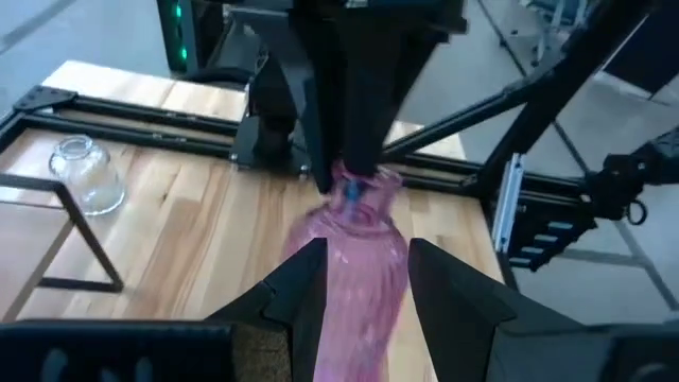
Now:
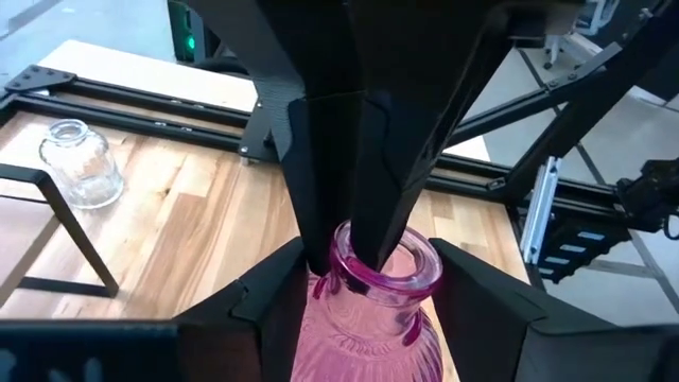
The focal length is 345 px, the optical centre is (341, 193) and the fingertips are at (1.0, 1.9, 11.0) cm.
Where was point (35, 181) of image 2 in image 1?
[54, 189]
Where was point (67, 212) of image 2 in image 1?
[80, 217]
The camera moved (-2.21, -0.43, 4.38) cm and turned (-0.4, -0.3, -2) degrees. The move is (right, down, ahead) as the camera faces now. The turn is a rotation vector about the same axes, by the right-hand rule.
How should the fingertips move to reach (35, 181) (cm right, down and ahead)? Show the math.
Match in image 1: (54, 189)
Lens distortion: small
Corrected for the turn = (54, 189) rotated by (0.4, 0.3, 2) degrees = (57, 177)
Shift in x = 57 - 35 = 22 px
Pixels from centre = 57 - 341 = -284 px
Depth = (focal length × move right - pixels from centre × move ahead) / shift = (345 × (-2.21) - (-284) × 4.38) / 22 = (-762.45 - (-1243.92)) / 22 = 481.47 / 22 = 21.9 cm
Right of the camera ≈ -19.8 cm
Down from the camera ≈ -0.8 cm
From the fingertips = (right, down, depth) - fingertips = (-19.8, -0.8, 21.9) - (1.0, 1.9, 11.0) = (-20.8, -2.7, 10.9) cm
Between the fingers? no
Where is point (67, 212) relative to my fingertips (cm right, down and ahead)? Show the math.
Match in image 1: (80, 217)
Lens distortion: small
Corrected for the turn = (80, 217) rotated by (0.4, 0.3, 2) degrees = (82, 205)
Shift in x = 82 - 67 = 15 px
Pixels from centre = 82 - 341 = -259 px
Depth = (focal length × move right - pixels from centre × move ahead) / shift = (345 × (-2.21) - (-259) × 4.38) / 15 = (-762.45 - (-1134.42)) / 15 = 371.97 / 15 = 24.8 cm
Right of the camera ≈ -20.0 cm
Down from the camera ≈ 1.4 cm
From the fingertips = (right, down, depth) - fingertips = (-20.0, 1.4, 24.8) - (1.0, 1.9, 11.0) = (-21.0, -0.5, 13.8) cm
Between the fingers? no
